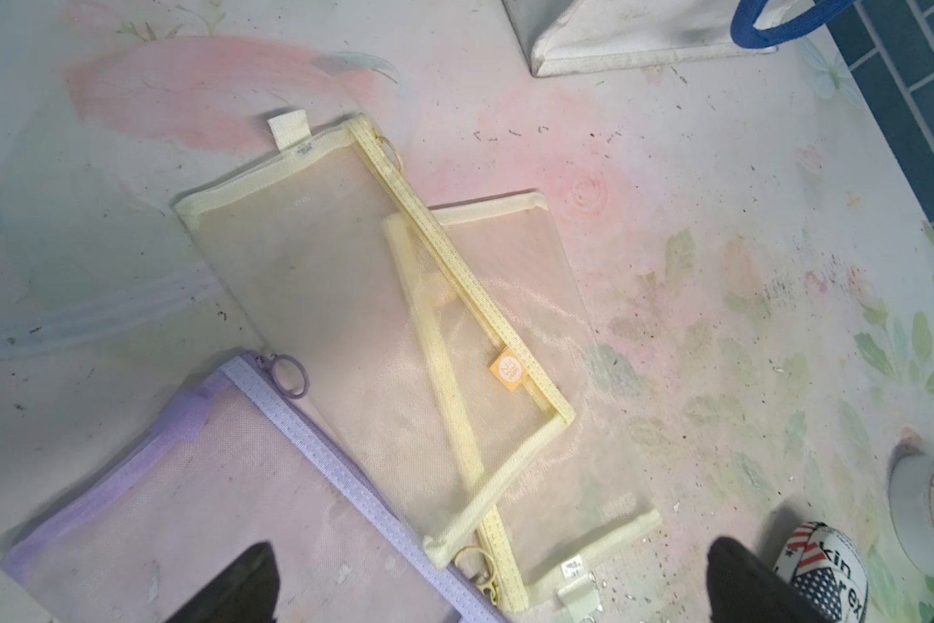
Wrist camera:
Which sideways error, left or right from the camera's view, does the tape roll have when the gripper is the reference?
right
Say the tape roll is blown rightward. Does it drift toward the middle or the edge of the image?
the edge
